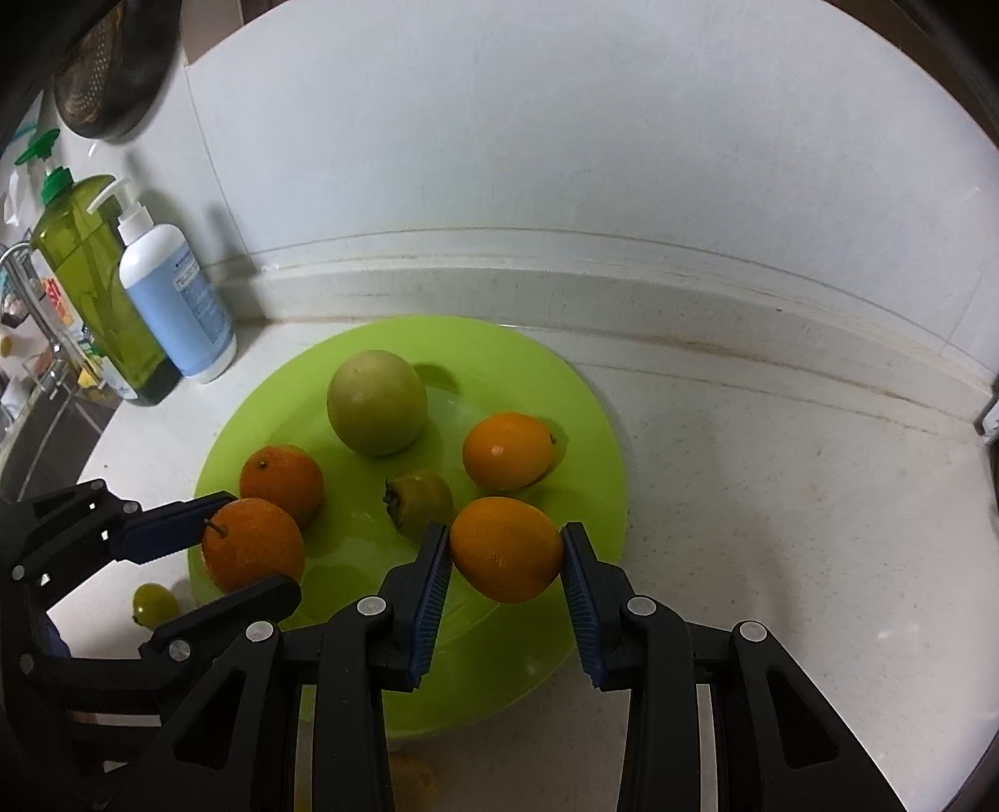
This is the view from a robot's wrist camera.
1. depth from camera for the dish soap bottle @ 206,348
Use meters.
Around 0.228 meters
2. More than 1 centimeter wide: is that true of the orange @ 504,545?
Yes
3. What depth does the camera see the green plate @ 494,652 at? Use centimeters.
Around 12.2 centimeters
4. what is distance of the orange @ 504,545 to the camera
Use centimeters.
Around 10.3 centimeters
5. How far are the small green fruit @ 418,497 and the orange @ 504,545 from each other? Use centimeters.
Around 5.4 centimeters
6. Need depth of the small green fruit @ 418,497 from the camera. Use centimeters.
Around 14.5 centimeters
